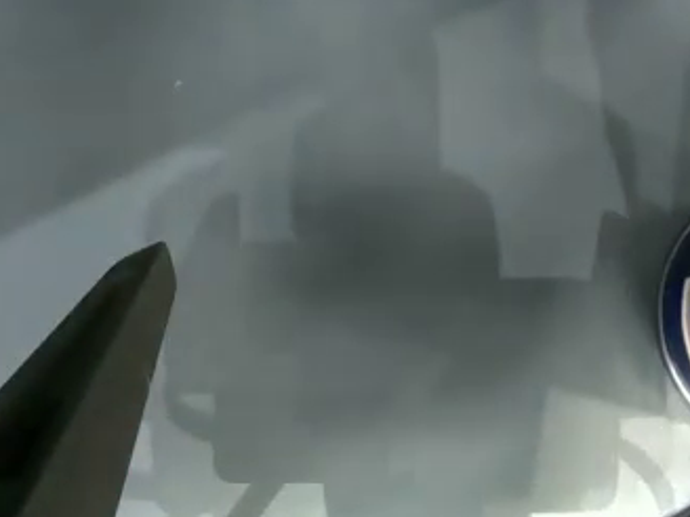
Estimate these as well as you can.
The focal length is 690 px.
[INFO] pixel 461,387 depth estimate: 164 mm
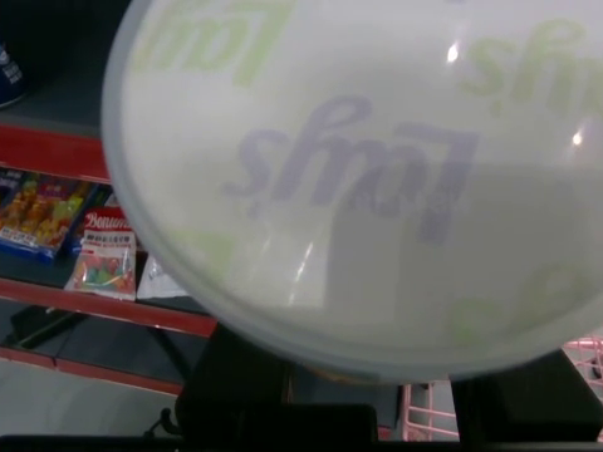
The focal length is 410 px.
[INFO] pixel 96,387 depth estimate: 1143 mm
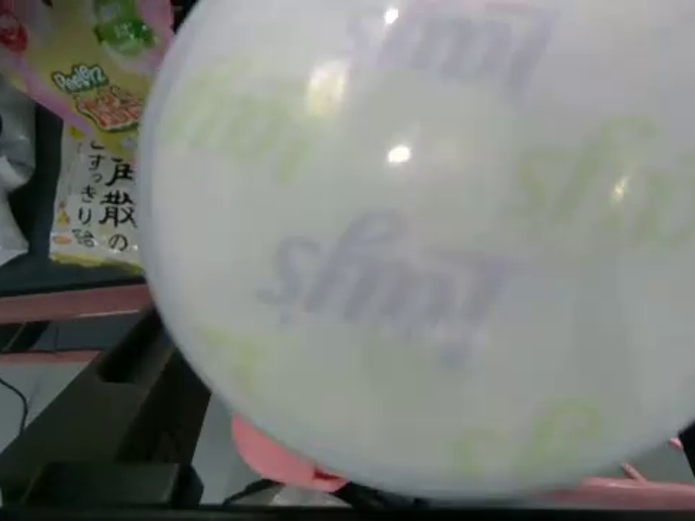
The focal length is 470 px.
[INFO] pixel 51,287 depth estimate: 515 mm
